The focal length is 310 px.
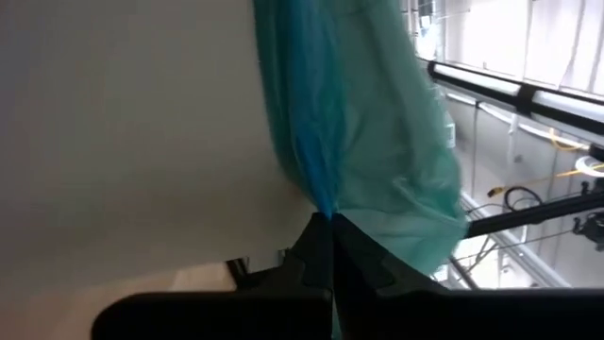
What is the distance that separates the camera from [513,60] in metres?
2.862

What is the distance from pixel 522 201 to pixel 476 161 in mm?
1597

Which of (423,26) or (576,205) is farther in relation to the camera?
(423,26)

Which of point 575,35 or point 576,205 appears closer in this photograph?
point 576,205

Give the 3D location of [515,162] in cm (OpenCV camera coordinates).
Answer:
(222.0, -10.3, 316.9)

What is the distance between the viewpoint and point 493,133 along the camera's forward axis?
11.324ft

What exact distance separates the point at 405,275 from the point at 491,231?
886mm

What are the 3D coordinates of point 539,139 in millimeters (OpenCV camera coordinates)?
(2189, -311, 2808)

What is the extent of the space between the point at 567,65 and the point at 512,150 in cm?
98.7

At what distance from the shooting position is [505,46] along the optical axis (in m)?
2.913

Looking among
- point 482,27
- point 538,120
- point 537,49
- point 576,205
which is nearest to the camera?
point 576,205

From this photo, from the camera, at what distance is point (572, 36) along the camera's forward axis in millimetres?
2313

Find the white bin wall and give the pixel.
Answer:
(124, 132)

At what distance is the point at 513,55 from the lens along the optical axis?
2.845 metres

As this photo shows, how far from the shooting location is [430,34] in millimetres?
3782

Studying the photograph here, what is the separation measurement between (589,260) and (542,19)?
2.012m

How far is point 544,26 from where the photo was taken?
250.8 centimetres

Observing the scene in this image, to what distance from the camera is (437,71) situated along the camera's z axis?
9.437ft
